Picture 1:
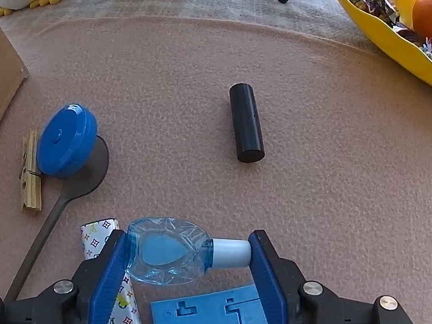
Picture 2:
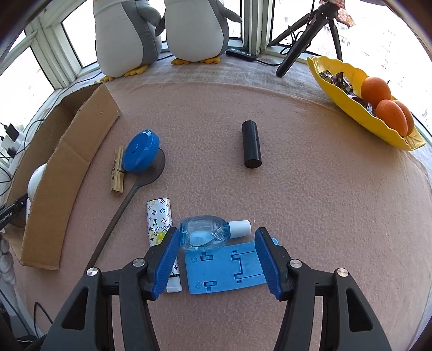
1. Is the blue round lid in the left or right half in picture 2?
Left
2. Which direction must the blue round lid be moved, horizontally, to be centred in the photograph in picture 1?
Right
